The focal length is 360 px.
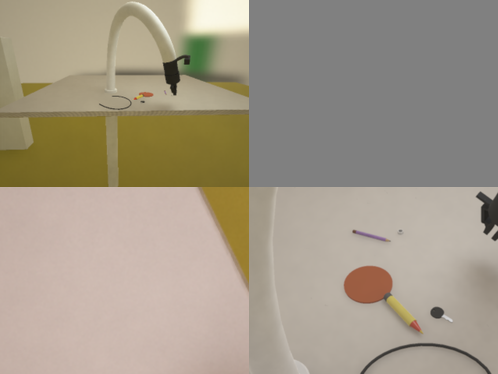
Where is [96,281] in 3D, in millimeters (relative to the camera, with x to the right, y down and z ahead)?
(-20, 1, 276)

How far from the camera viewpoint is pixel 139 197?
10.42 inches

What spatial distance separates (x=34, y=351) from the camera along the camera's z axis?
0.973 feet

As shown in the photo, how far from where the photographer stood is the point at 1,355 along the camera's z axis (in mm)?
311

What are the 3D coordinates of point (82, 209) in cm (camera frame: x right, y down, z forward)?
(-3.1, -5.3, 28.6)

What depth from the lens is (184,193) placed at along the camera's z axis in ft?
0.816

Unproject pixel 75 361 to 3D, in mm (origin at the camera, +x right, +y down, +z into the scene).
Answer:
(-37, 62, 279)

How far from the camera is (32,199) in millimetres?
309

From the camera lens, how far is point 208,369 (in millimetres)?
231

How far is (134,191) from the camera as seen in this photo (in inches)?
10.52

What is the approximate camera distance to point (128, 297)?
0.860 ft

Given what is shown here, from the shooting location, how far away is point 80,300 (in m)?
0.281
